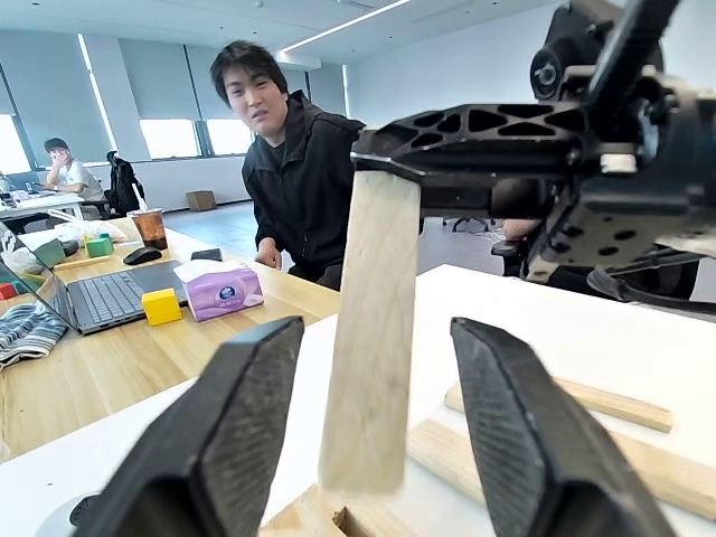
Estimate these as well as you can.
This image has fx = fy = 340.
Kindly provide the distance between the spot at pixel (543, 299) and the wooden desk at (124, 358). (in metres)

about 0.652 metres

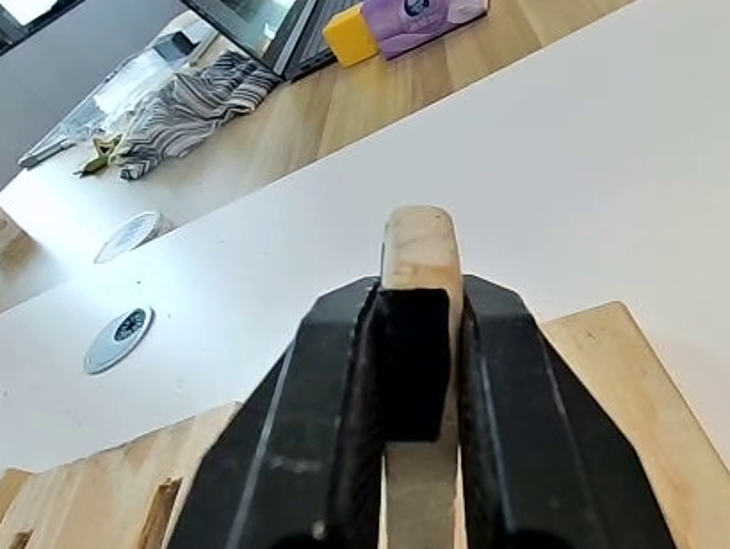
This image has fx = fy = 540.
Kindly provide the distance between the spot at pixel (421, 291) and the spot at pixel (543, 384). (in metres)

about 0.022 metres

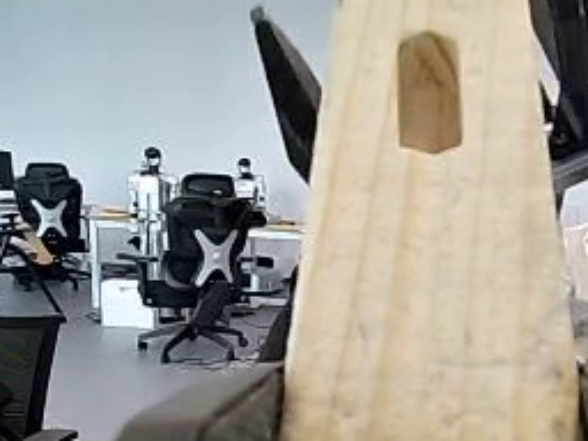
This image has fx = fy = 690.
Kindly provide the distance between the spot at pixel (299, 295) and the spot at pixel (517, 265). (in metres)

about 0.032 metres

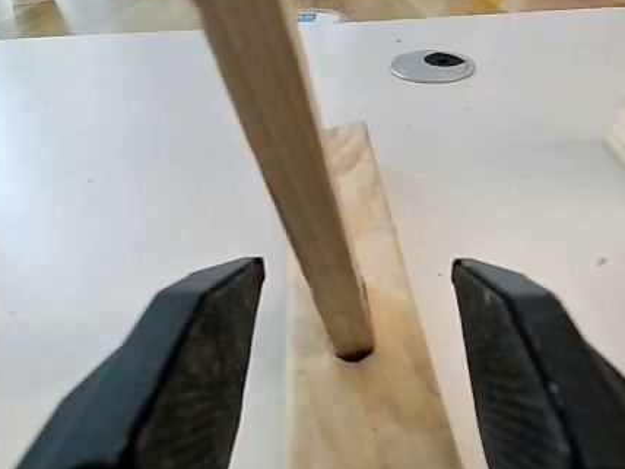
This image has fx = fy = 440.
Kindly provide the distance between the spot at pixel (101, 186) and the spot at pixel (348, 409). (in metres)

about 0.159 metres

